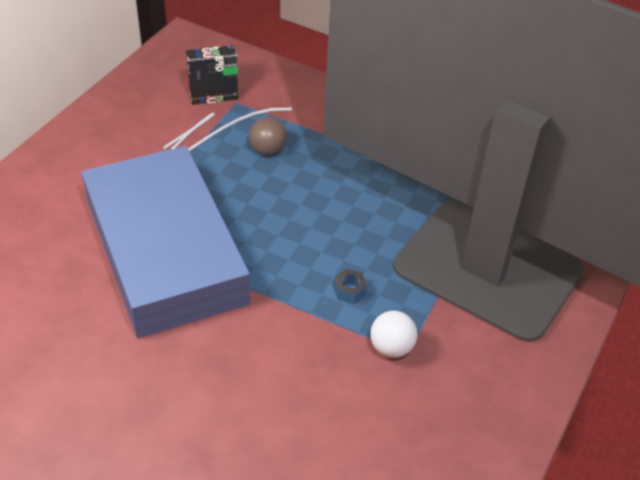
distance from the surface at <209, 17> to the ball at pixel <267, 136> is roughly 6.8 feet
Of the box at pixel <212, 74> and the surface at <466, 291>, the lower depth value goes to the surface at <466, 291>.
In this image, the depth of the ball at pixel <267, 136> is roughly 4.4 feet.
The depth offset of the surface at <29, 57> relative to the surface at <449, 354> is 1.1 feet.
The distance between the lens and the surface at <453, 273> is 4.1 feet.
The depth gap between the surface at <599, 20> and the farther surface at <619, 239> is 0.5 feet.
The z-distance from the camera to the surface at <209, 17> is 10.8 feet.
